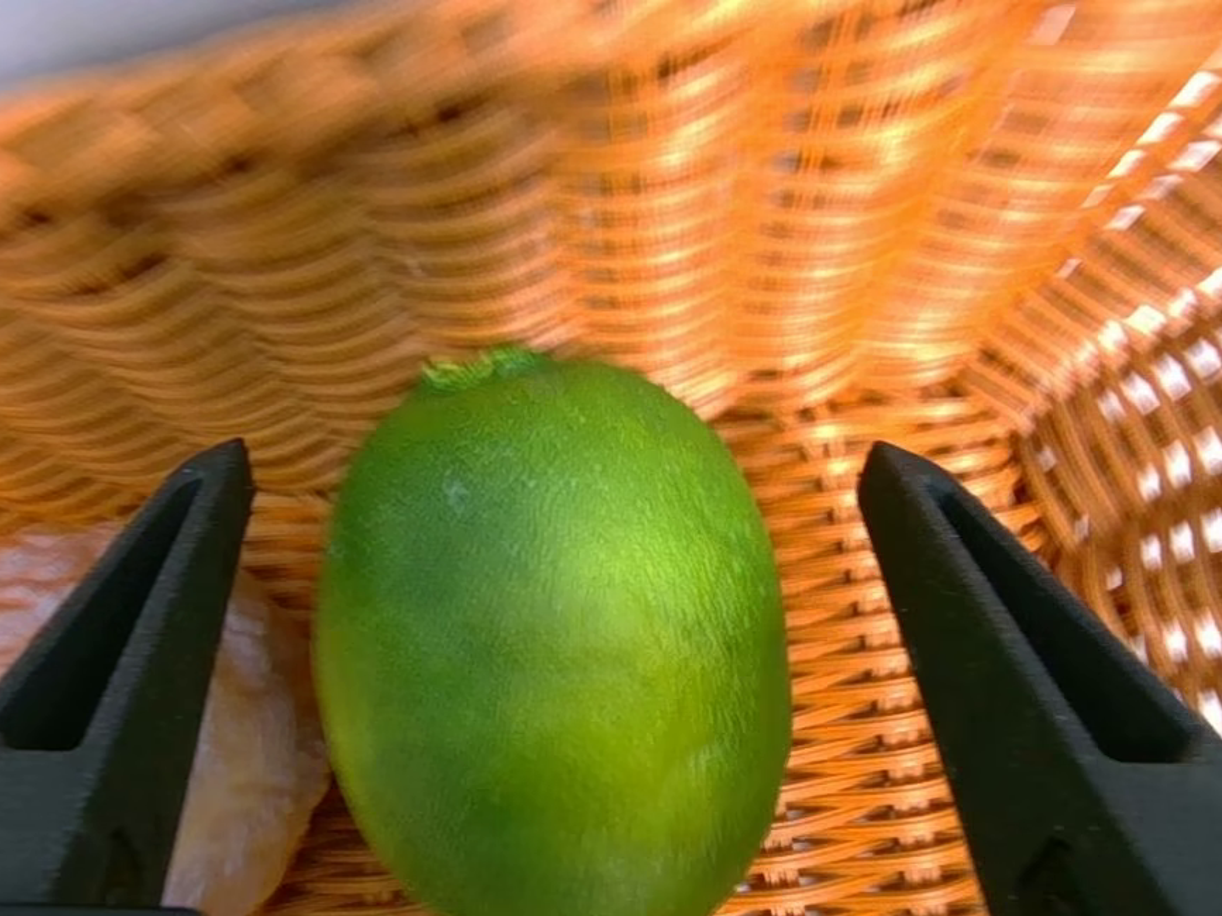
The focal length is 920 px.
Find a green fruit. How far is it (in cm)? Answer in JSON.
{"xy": [557, 699], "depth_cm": 10.9}
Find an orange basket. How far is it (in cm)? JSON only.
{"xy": [952, 227], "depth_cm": 14.6}
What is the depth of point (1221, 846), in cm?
7.0
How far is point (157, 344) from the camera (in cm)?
14.5
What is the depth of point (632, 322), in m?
0.155
